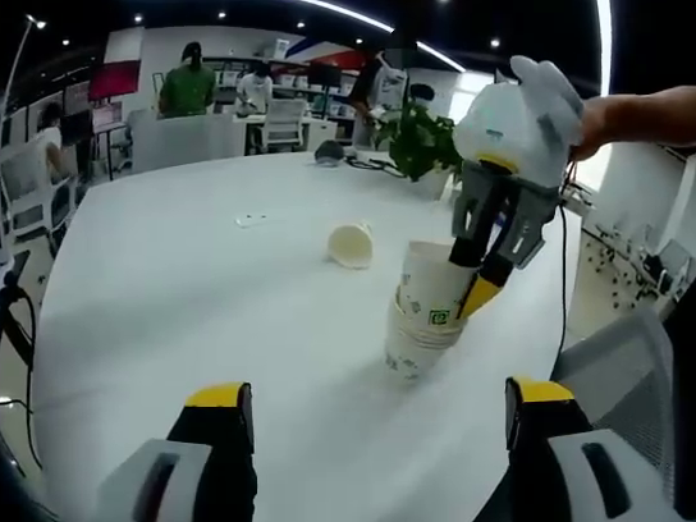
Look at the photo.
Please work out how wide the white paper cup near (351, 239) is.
7.4 centimetres
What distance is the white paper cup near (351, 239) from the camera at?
43.1 centimetres
